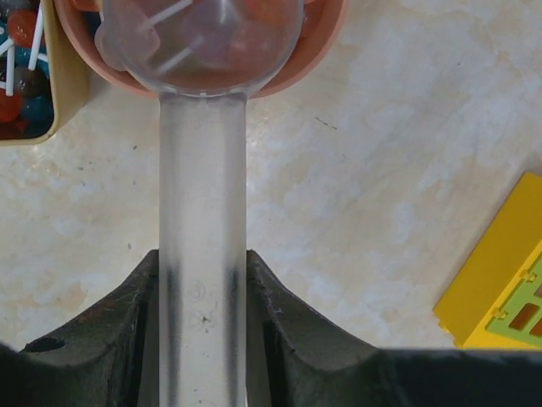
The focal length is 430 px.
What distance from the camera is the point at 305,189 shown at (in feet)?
0.752

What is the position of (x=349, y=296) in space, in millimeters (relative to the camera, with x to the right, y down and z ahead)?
(45, 54, 262)

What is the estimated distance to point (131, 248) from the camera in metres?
0.223

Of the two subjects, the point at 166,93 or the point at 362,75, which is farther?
the point at 362,75

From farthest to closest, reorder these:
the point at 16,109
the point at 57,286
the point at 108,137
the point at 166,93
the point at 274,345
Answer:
the point at 57,286, the point at 108,137, the point at 16,109, the point at 166,93, the point at 274,345

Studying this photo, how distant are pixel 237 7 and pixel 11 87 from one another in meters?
0.099

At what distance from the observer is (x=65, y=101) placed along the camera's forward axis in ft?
0.491

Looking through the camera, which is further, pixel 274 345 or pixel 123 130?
pixel 123 130

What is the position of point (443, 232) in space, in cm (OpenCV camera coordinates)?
(9.5, 1.6, 25.6)

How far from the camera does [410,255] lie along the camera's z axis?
0.258m

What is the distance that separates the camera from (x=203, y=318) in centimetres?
11.6

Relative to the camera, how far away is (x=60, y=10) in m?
0.136

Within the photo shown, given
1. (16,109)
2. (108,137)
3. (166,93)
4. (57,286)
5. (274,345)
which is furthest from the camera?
(57,286)

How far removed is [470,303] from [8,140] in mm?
244

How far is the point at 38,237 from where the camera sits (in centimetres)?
21.1

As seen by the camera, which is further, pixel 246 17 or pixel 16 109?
pixel 16 109

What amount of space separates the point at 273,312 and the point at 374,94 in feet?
0.504

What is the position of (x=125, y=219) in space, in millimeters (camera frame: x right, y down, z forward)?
(-75, 8, 216)

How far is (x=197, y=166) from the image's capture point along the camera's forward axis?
12.0 centimetres

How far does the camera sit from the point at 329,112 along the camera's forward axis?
0.706 ft

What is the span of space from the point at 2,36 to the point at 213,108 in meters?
0.104

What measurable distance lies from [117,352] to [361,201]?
0.188 metres

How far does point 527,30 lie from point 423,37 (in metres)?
0.051
